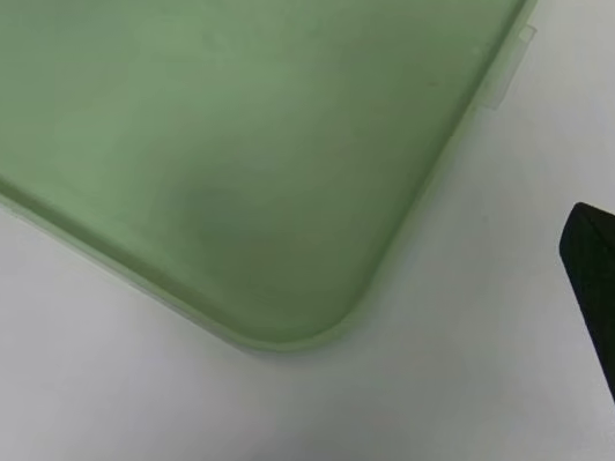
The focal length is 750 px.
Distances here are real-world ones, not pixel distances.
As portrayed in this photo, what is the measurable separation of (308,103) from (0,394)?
0.519 ft

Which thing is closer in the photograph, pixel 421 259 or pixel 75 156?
pixel 421 259

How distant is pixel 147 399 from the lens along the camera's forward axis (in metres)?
0.261

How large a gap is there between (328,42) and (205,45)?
47 mm

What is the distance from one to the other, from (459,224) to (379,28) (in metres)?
0.076

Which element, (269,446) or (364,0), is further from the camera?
(364,0)

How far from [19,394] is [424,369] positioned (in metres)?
0.148

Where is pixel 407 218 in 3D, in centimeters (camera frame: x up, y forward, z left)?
(0.4, 26.0, -3.2)

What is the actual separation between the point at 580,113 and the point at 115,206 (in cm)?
16.4

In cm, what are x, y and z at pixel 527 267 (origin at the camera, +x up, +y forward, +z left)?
(-1.2, 25.2, -6.9)

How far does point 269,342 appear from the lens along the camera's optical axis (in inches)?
10.11

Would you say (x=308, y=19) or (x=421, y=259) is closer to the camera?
(x=421, y=259)

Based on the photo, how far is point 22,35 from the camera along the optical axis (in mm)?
299

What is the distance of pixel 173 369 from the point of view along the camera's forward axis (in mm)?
262

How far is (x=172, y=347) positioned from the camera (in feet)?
0.866

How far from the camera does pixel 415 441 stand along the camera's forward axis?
0.805 feet

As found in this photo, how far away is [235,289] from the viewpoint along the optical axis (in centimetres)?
26.4

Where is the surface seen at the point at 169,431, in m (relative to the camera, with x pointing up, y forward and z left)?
(-0.071, 0.258, 0.049)

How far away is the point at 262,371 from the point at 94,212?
8.8 centimetres

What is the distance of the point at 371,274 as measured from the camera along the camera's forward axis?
0.258m

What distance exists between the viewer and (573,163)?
0.257 m
